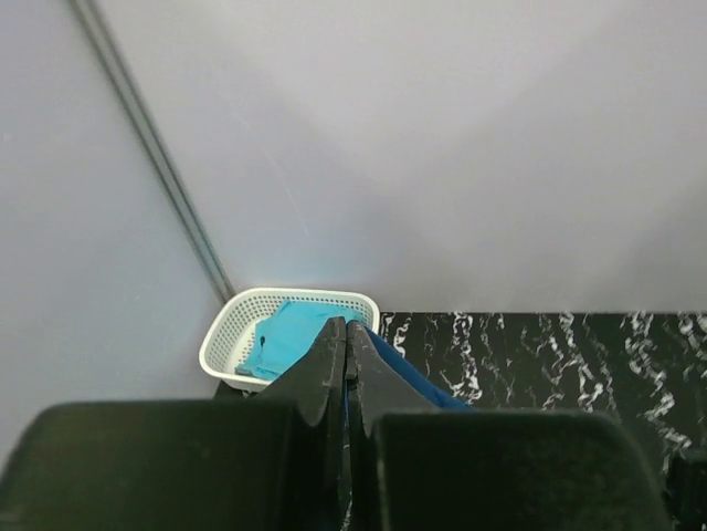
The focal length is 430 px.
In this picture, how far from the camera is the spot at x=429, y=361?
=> 87.7 centimeters.
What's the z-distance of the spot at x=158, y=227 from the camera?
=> 78.7 centimeters from the camera.
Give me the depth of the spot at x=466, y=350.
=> 88.3 centimeters from the camera.
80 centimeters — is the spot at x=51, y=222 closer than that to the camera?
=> yes
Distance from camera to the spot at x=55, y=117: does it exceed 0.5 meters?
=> yes
